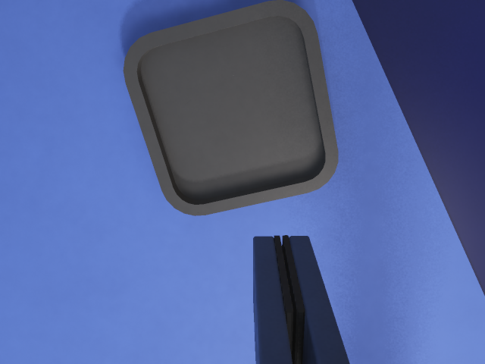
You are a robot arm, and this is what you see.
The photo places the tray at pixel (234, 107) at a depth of 8.7 inches.
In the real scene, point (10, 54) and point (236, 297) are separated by 7.5 inches, point to point.
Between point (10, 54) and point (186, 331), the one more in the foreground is point (10, 54).
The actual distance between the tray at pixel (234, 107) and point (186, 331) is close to 6.0 inches.
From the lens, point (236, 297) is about 10.5 inches away.
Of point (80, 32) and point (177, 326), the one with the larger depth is point (177, 326).
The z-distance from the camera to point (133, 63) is 8.1 inches.
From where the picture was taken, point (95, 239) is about 10.0 inches away.
